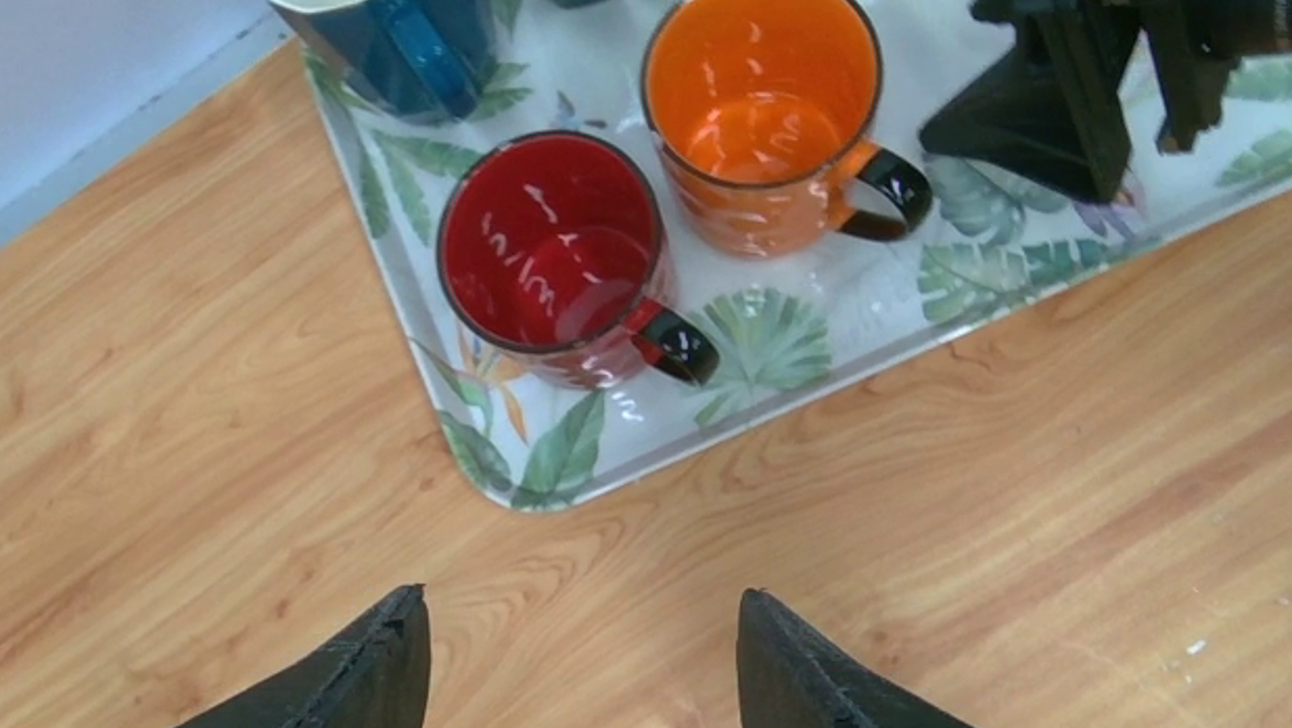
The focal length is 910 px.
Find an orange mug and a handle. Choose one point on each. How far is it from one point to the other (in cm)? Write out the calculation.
Orange mug: pixel (759, 72), depth ~ 37.2 cm
Handle: pixel (889, 172), depth ~ 33.8 cm
Gap across the image ~ 6.8 cm
Depth gap = 37.2 - 33.8 = 3.4 cm
Distance = sqrt(gap across the image**2 + depth gap**2) = sqrt(6.8**2 + 3.4**2) = 7.6 cm
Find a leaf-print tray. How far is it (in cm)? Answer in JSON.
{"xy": [822, 314], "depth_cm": 40.7}
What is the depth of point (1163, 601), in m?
0.37
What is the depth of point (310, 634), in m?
0.44
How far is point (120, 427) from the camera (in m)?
0.48
